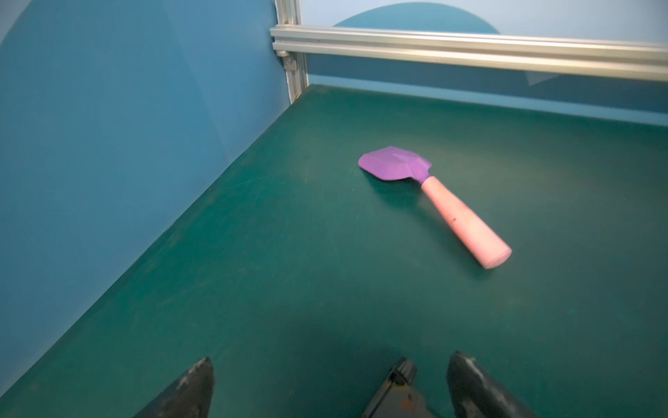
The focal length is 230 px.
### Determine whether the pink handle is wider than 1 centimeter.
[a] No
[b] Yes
[b] Yes

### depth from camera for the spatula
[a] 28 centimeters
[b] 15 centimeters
[a] 28 centimeters

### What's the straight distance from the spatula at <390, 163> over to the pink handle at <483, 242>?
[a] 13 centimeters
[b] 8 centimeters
[a] 13 centimeters

